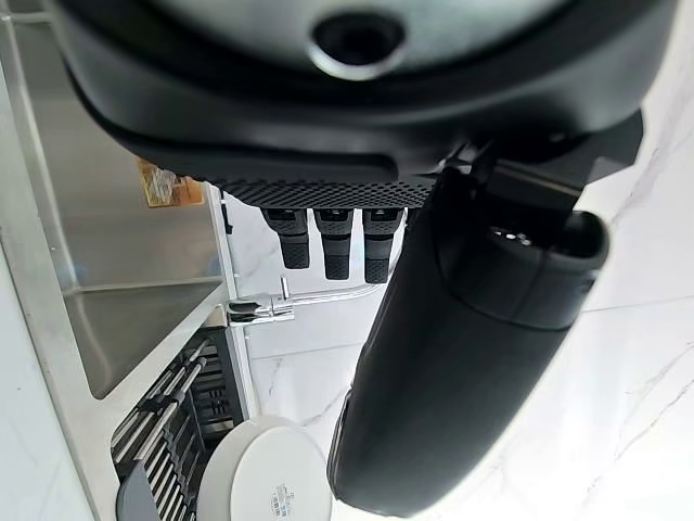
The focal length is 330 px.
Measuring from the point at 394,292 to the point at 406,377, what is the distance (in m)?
0.019

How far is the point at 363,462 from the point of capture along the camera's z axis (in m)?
0.084

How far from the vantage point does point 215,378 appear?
48.3cm

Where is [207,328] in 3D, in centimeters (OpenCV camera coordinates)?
(-21.7, 7.6, 46.3)

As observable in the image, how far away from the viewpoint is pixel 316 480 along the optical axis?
16.43 inches

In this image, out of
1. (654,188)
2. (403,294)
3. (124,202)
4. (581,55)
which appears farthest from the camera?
(654,188)

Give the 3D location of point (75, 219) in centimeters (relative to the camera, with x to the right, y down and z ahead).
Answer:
(-37.7, -7.1, 43.3)

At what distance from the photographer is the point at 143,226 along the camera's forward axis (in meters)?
0.458

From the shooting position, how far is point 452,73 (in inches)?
2.02

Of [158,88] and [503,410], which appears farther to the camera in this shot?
[503,410]

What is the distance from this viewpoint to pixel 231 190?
0.085 m

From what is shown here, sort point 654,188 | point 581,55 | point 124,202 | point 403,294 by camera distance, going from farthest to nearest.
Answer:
point 654,188 > point 124,202 > point 403,294 > point 581,55

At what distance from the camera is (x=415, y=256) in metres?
0.066

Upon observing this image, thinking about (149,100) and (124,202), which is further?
(124,202)

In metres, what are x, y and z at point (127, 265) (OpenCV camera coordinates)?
(-0.323, -0.012, 0.455)

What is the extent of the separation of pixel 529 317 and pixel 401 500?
0.062m

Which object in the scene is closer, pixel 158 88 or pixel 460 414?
pixel 158 88

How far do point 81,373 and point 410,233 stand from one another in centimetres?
16.1

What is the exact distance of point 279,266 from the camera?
624mm

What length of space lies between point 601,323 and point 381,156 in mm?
846

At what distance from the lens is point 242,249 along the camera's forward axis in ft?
1.983

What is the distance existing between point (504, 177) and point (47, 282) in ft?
0.549

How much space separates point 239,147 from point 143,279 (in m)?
0.490
